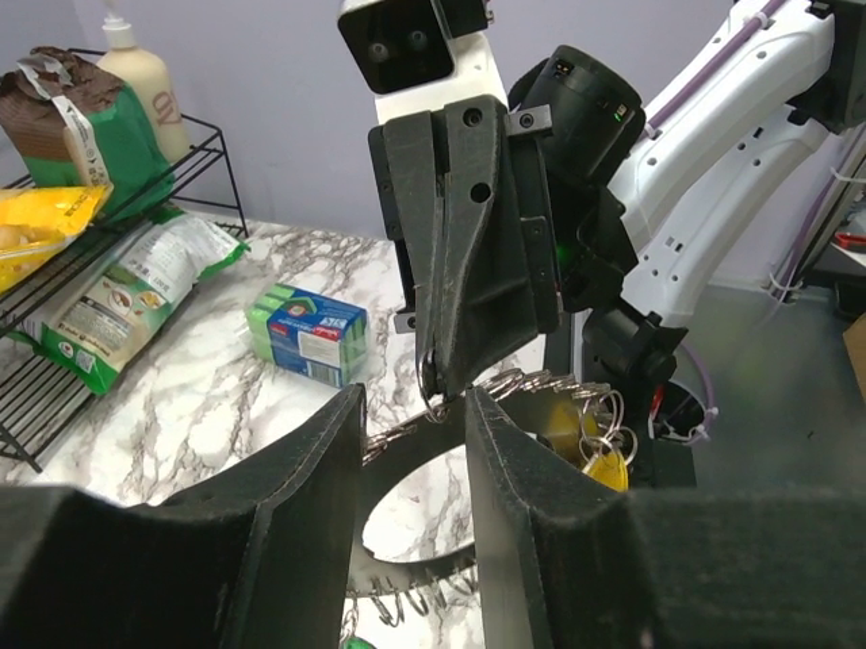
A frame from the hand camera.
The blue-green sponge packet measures 9cm across.
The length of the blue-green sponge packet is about 14cm.
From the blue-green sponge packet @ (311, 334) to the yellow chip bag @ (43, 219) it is 27cm.
